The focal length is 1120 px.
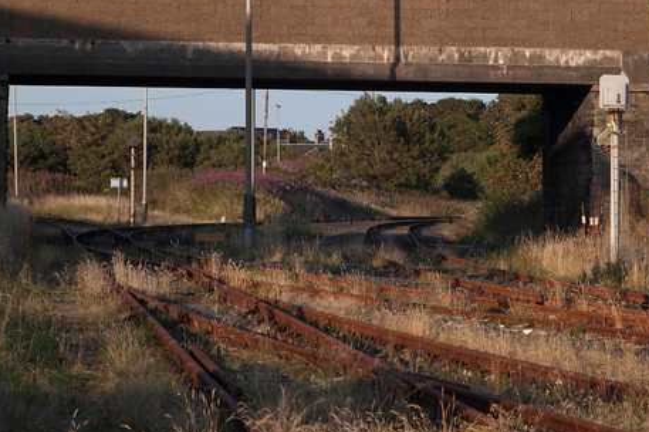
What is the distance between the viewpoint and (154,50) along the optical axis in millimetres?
25737

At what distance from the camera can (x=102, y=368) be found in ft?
32.7

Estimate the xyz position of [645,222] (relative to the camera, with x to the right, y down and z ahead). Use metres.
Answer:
(7.30, 0.15, 25.27)

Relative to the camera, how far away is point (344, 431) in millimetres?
7093

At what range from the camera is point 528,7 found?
2608 centimetres

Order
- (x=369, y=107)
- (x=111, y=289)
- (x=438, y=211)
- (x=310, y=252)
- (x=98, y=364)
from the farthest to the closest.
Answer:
(x=369, y=107) > (x=438, y=211) > (x=310, y=252) > (x=111, y=289) > (x=98, y=364)

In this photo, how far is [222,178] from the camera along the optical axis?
168ft

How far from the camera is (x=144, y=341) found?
36.8 feet

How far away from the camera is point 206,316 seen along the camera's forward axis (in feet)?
45.7

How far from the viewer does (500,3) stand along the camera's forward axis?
2604 cm

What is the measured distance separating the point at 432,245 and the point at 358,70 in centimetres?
554

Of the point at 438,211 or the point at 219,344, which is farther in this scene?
the point at 438,211

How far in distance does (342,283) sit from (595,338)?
620 centimetres

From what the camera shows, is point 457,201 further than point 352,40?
Yes

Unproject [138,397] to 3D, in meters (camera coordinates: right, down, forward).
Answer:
(-1.35, 1.31, 8.23)

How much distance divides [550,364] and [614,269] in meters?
8.29

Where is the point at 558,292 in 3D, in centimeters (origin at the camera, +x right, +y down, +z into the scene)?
(330, 107, 1574)

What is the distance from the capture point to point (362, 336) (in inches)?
460

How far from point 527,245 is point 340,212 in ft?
93.9

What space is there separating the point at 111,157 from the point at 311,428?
7414cm

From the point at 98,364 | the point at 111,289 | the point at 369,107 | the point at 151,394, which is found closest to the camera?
the point at 151,394

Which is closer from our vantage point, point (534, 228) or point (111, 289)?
point (111, 289)

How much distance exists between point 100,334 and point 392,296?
4.95 metres
